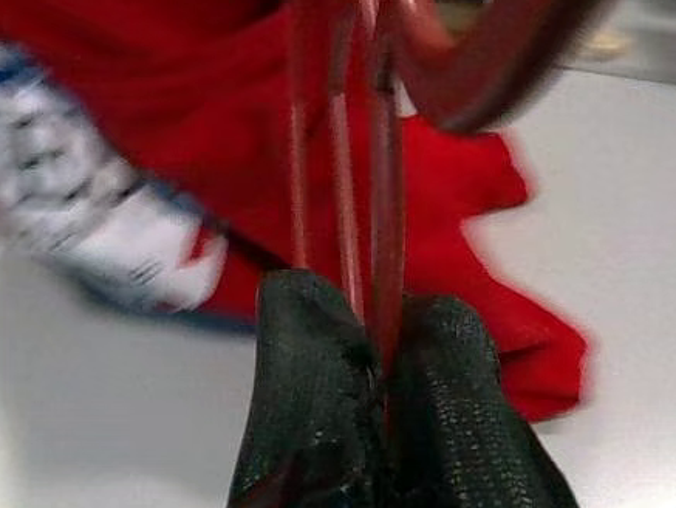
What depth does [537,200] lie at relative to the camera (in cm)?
47.0

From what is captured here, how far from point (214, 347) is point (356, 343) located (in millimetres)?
244

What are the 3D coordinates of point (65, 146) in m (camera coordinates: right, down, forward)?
(-0.114, -0.044, 0.255)

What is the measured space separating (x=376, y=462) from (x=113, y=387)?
251mm

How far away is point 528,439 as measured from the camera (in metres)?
0.064

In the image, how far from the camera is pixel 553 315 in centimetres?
32.8

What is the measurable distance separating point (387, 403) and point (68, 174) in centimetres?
22.7

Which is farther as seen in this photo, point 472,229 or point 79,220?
point 472,229

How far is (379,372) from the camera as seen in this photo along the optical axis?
0.250 ft

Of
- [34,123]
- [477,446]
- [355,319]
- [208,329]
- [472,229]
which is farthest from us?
[472,229]

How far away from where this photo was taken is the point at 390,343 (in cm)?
8.0

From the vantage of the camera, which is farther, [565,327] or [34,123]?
[565,327]

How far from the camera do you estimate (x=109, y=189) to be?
26.9 centimetres

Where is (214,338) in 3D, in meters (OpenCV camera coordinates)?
(-0.064, 0.043, 0.312)

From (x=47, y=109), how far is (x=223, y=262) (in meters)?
0.099

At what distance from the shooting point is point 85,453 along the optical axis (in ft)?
0.839

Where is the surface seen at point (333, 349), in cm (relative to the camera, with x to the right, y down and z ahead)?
(-0.1, 1.2, 7.4)

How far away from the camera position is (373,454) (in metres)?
0.061

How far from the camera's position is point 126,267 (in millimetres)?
278

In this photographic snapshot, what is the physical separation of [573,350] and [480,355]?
0.873ft

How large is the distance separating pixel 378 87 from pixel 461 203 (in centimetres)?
35.9

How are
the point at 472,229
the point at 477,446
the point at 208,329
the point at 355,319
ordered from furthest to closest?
the point at 472,229, the point at 208,329, the point at 355,319, the point at 477,446

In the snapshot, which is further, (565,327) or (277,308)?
(565,327)
